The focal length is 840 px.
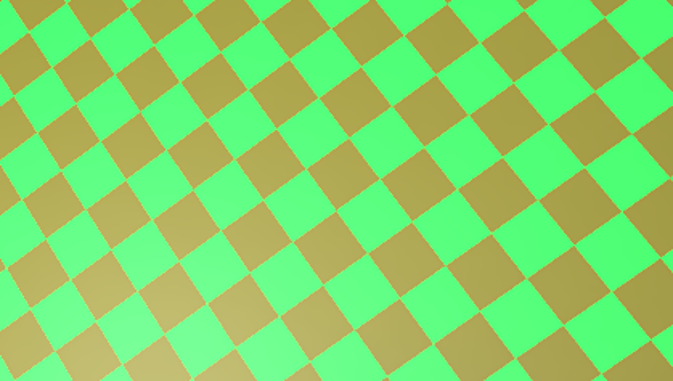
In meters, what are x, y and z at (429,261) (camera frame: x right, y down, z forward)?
(0.050, 0.038, 0.458)

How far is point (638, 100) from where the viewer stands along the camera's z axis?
0.463 metres

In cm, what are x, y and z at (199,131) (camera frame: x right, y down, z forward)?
(-8.0, -3.5, 48.9)

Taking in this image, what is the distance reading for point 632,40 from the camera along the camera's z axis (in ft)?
1.544

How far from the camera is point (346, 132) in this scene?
1.570 feet

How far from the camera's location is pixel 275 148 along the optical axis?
482mm

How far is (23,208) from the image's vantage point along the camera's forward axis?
49.3 cm

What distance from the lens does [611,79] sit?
18.40 inches

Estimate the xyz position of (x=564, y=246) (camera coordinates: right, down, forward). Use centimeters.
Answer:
(11.8, 3.0, 45.1)

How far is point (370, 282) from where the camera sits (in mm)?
459

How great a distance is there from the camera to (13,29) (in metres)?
0.519

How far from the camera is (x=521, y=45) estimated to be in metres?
0.477
